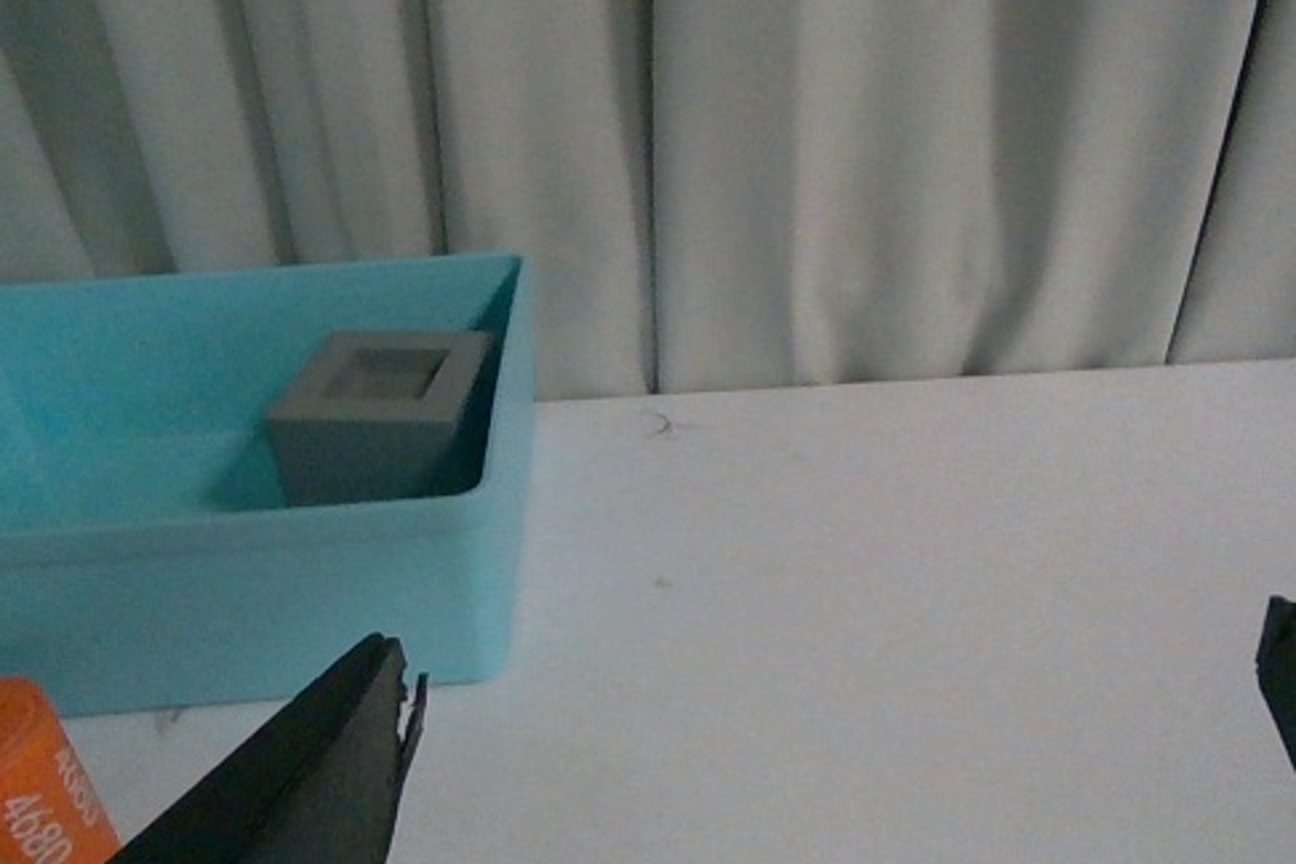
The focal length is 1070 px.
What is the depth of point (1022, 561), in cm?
52.4
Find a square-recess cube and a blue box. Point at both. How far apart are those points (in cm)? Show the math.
Square-recess cube: pixel (369, 425), depth ≈ 48.0 cm
Blue box: pixel (102, 484), depth ≈ 59.3 cm
Offset across the image ≈ 19.0 cm
Depth offset = 59.3 − 48.0 = 11.3 cm
Distance = √(offset across the image² + depth offset²) = √(19.0² + 11.3²) = 22.1 cm
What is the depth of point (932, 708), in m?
0.444
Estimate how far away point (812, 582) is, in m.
0.514
